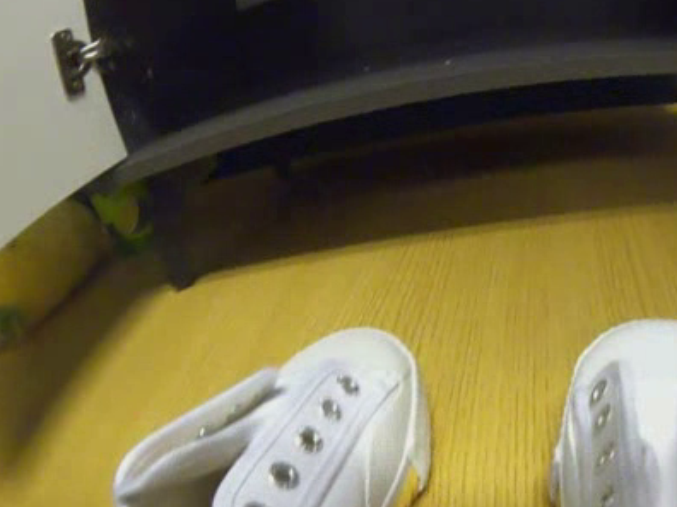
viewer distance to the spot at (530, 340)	10.2 in
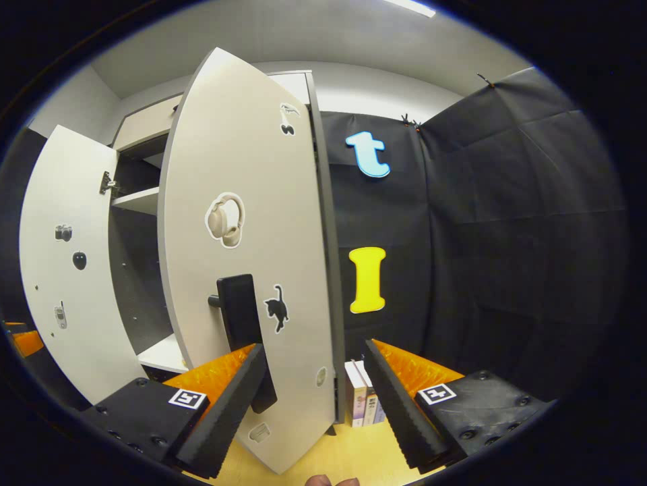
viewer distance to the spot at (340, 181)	36.5 in
